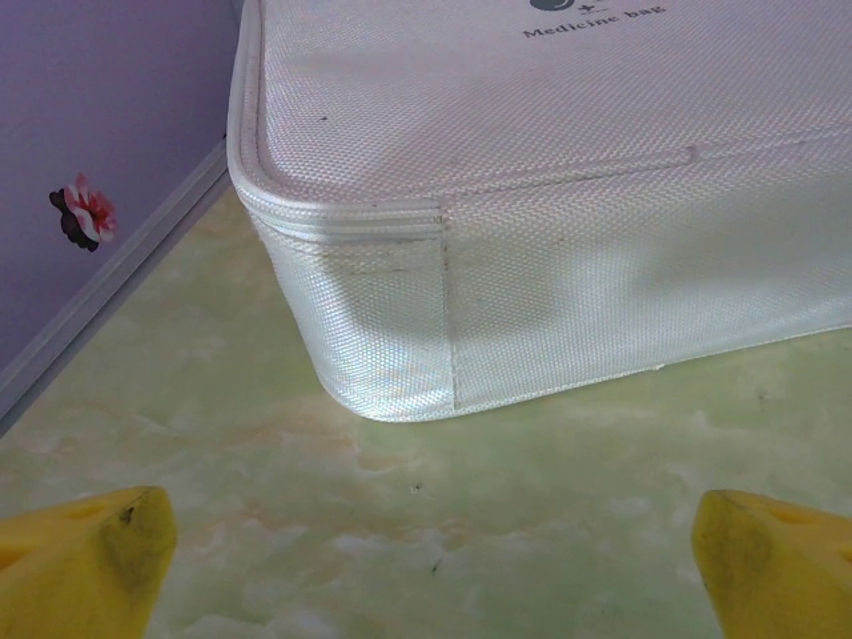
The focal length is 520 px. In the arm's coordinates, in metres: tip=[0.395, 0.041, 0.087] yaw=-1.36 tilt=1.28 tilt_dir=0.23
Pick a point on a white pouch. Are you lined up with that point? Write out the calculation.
White pouch: at (559, 200)
Going straight down, the gripper lands at: (446, 603)
Error right in the image: about 0.031 m
Error up in the image: about 0.065 m
Image right, in the arm's axes = (cos(yaw), sin(yaw)) = (cos(-1.36), sin(-1.36)) = (0.209, -0.978)
Image up, in the arm's axes = (-sin(yaw), cos(yaw)) = (0.978, 0.209)
Move = error right * image right + error up * image up = 0.031 * (0.209, -0.978) + 0.065 * (0.978, 0.209) = (0.070, -0.017) m
Goal = tip + move = (0.395, 0.041) + (0.070, -0.017) = (0.465, 0.024) m
Length of the move = sqrt(0.070^2 + (-0.017)^2) = 0.072 m
Lined up (within 0.02 m)? 0.072 >= 0.02, so no
